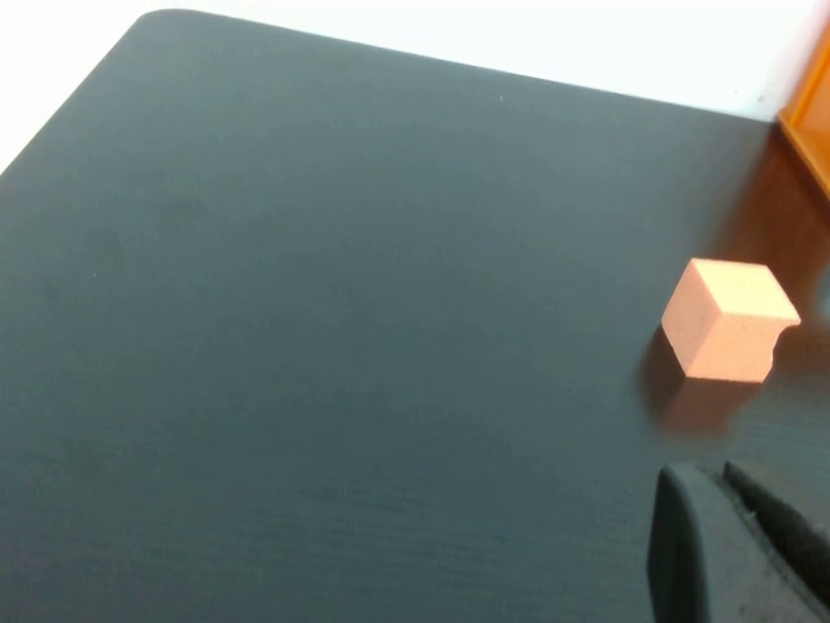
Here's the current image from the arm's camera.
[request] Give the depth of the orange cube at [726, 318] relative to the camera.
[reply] Around 318 millimeters.
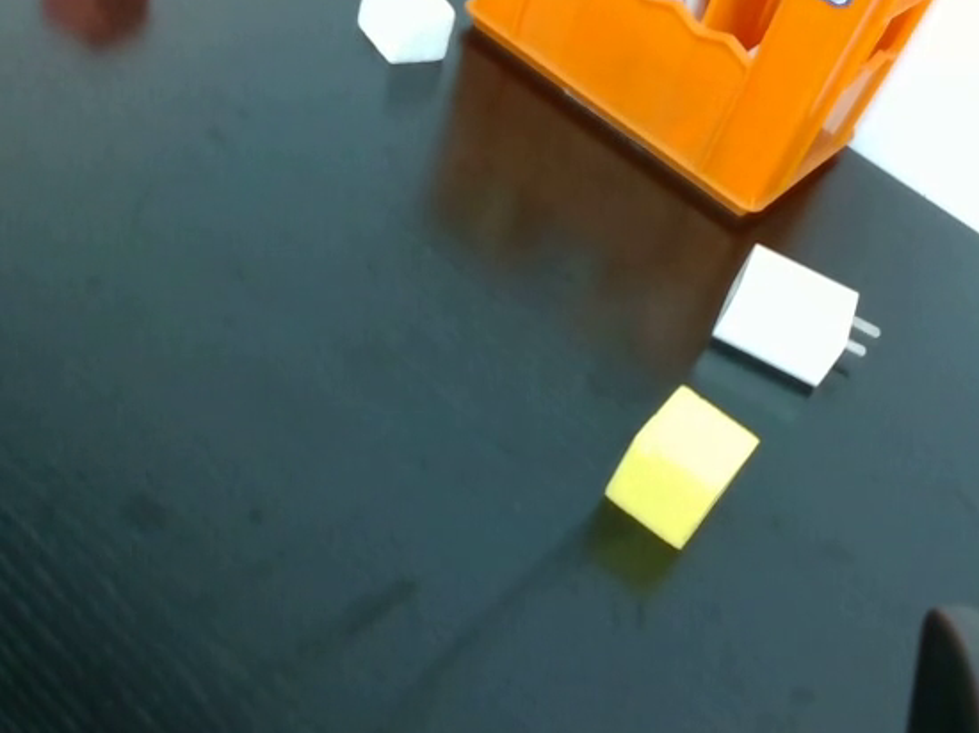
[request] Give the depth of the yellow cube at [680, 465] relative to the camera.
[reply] Around 378 millimeters.
